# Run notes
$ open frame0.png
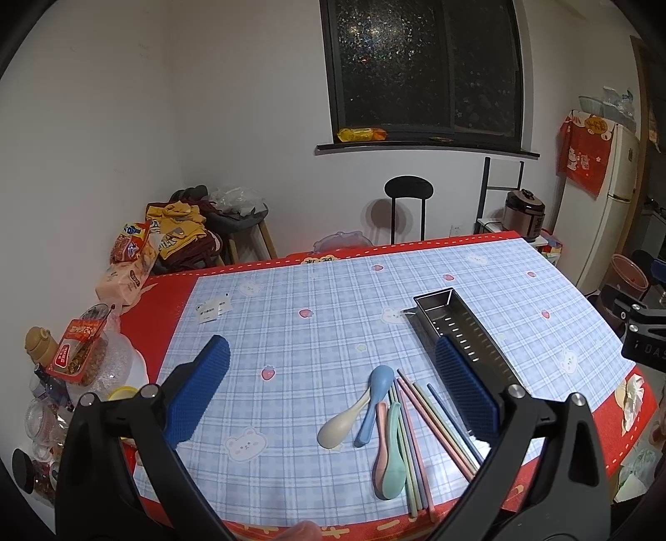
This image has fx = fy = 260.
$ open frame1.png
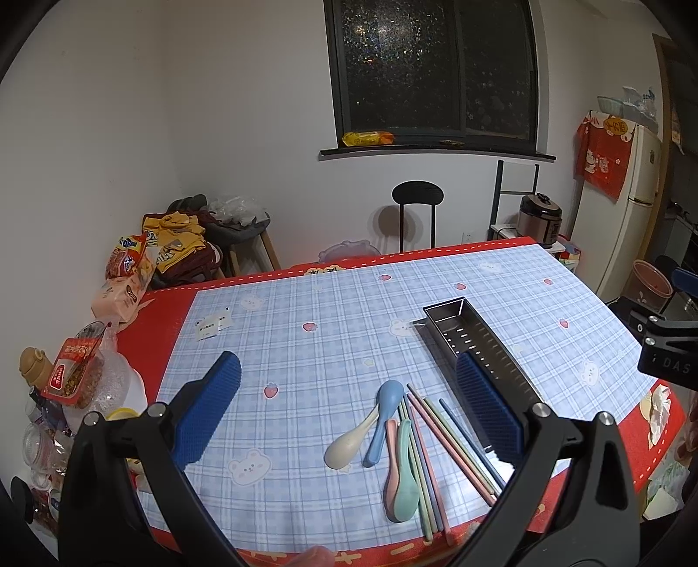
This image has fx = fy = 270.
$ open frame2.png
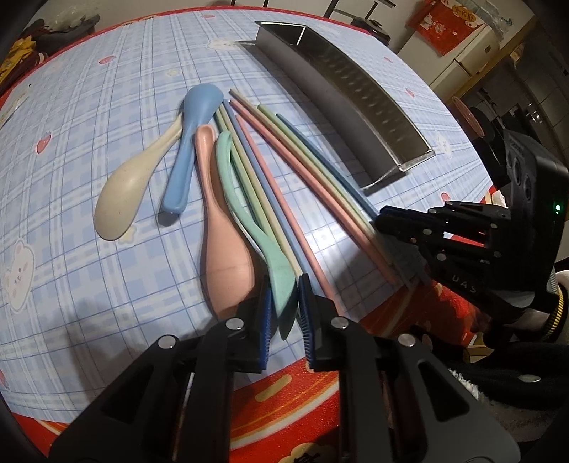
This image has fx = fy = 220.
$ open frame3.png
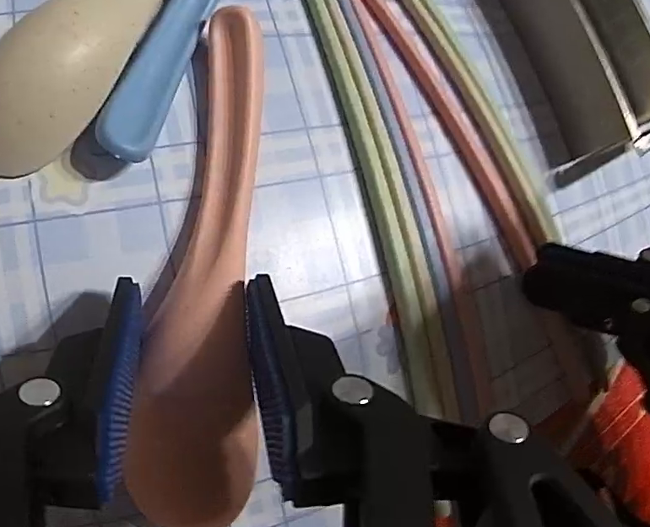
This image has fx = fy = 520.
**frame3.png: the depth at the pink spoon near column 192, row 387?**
4.5 inches, roughly.

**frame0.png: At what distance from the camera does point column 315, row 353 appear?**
About 17.7 inches from the camera.

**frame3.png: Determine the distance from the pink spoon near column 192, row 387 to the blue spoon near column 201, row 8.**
They're about 4.4 inches apart.

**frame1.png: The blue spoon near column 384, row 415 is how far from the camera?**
The blue spoon near column 384, row 415 sits about 14.0 inches away.

